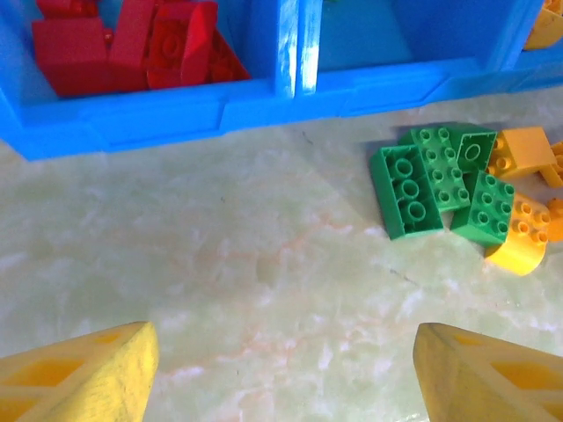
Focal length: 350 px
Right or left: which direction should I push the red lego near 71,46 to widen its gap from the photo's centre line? left
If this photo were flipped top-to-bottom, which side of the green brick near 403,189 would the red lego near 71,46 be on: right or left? left
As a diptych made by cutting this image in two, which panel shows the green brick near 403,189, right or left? right
